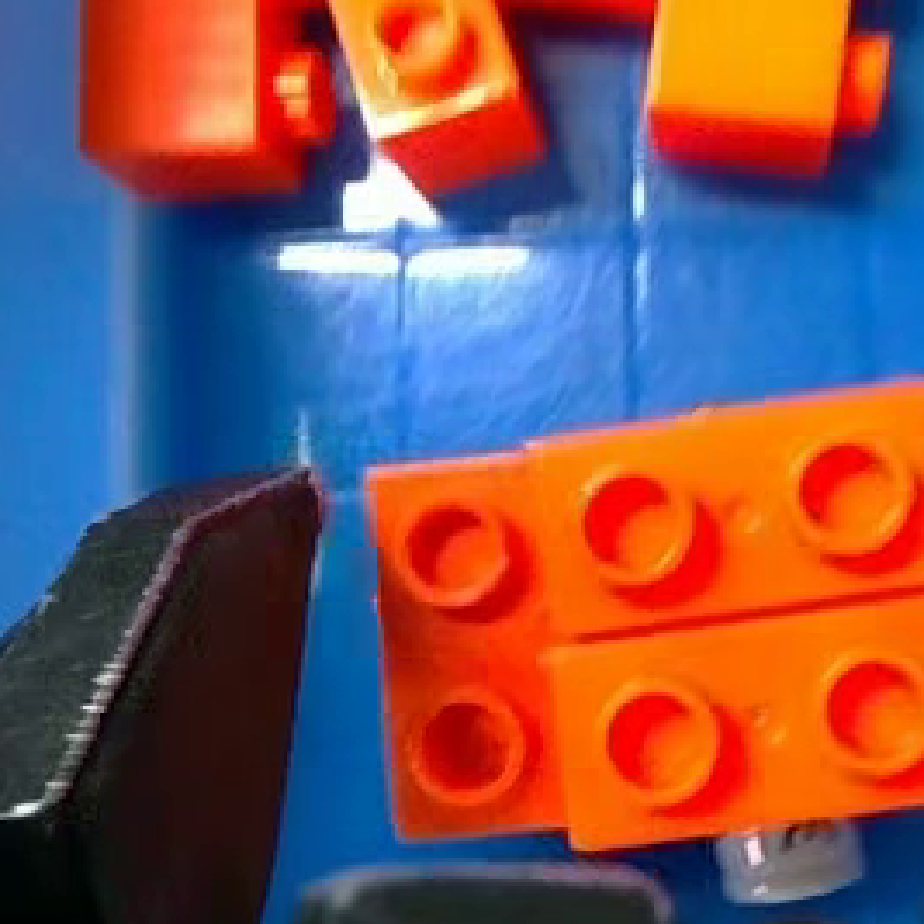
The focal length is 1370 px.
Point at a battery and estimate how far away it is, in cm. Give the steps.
Position in the image: (790, 859)
Endpoints: (722, 876), (862, 853)
Apparent size = √((862 - 722)² + (876 - 853)²) = 142 px
Real size ≈ 1.4 cm
Depth = focal length × real size / apparent size = 1370 × 1.4 / 142 = 13.5 cm
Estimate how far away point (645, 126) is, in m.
0.14
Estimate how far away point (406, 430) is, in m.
0.14
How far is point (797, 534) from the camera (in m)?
0.11
